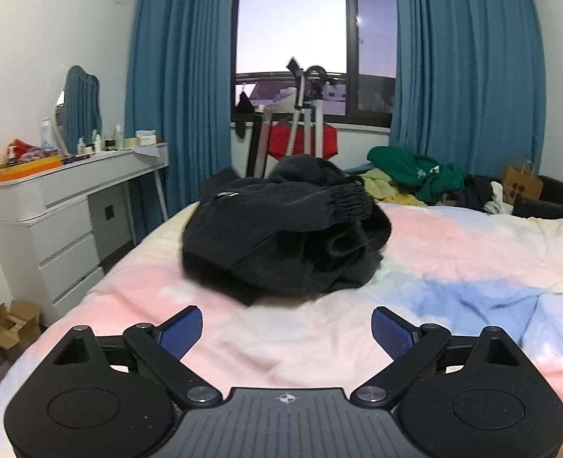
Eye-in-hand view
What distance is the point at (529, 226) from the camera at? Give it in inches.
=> 27.8 in
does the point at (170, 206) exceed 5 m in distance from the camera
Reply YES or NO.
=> NO
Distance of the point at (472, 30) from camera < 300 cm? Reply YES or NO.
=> YES
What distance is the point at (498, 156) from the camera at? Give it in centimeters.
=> 162.3 cm
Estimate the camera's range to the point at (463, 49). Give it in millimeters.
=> 1441 mm
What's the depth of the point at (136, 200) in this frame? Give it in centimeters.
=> 212.2 cm
